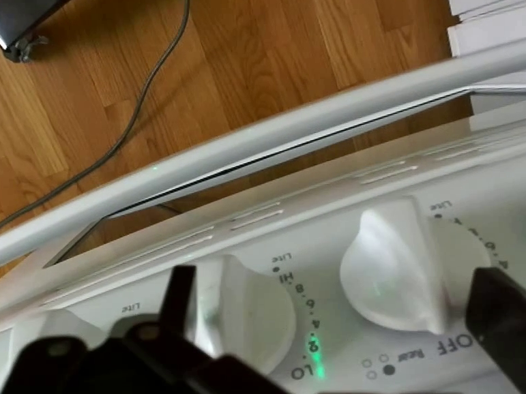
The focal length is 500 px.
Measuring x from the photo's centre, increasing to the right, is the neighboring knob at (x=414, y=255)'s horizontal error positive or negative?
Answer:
positive
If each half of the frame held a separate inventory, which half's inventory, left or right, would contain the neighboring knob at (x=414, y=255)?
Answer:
right
